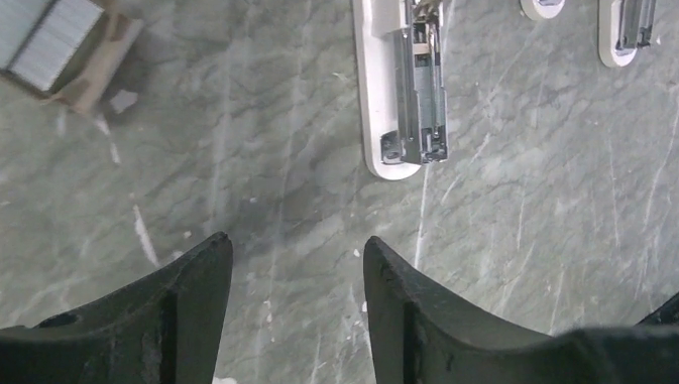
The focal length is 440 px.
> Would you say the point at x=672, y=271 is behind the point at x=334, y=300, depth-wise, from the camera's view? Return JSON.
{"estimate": true}
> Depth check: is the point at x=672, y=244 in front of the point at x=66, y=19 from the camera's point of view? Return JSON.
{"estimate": false}
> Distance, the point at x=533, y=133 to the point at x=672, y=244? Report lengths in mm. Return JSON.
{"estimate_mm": 204}
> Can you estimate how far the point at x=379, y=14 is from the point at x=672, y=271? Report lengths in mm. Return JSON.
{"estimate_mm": 350}
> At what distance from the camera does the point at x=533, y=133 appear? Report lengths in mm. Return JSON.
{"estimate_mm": 254}
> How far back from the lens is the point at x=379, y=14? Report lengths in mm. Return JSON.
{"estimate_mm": 174}
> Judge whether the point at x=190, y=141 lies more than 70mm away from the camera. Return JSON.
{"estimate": true}
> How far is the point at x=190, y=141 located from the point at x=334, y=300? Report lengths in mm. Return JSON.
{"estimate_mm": 99}
